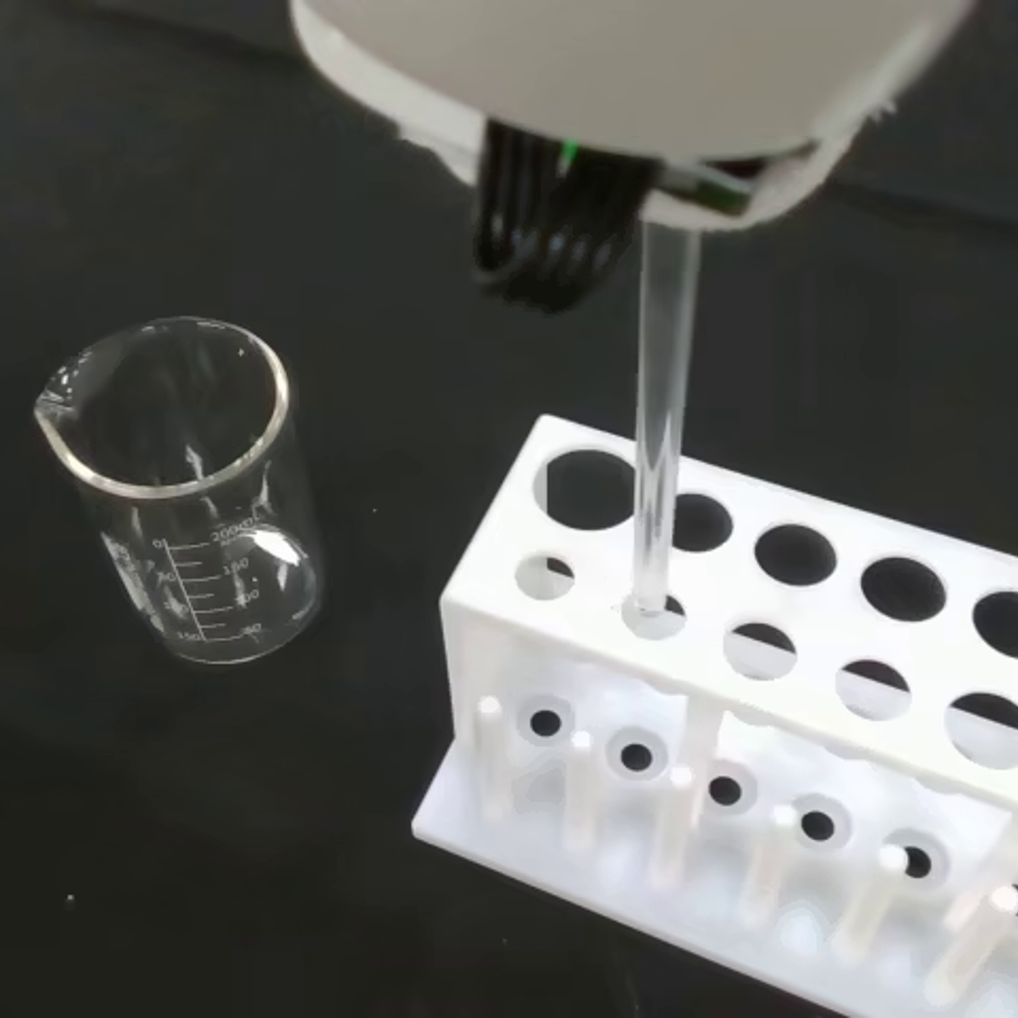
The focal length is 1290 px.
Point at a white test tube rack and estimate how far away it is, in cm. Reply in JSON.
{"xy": [999, 783], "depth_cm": 30.9}
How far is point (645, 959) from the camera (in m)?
0.374
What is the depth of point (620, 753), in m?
0.414
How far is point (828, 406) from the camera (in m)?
0.502
